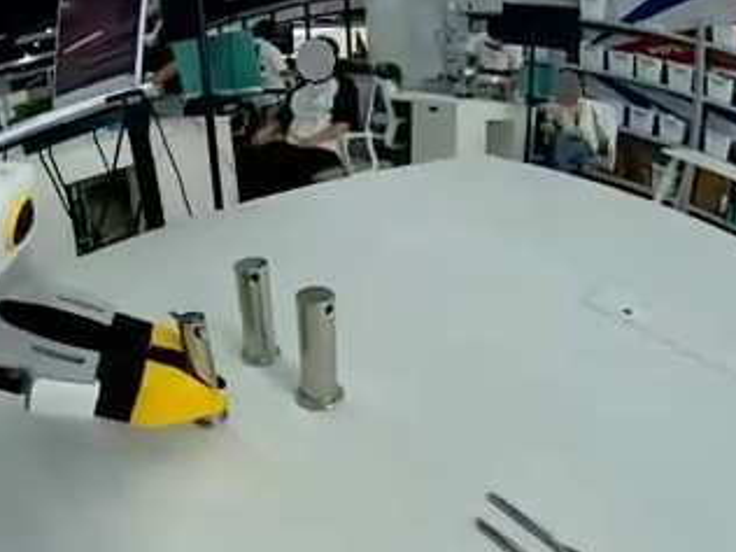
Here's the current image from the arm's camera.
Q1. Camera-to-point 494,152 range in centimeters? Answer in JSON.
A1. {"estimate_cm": 378.0}

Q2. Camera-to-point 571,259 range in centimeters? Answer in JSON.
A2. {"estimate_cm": 50.0}

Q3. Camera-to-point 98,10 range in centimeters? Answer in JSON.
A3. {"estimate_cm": 60.0}

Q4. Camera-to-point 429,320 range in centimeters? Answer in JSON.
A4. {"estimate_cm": 35.7}

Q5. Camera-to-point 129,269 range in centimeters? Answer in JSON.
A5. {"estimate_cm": 44.9}

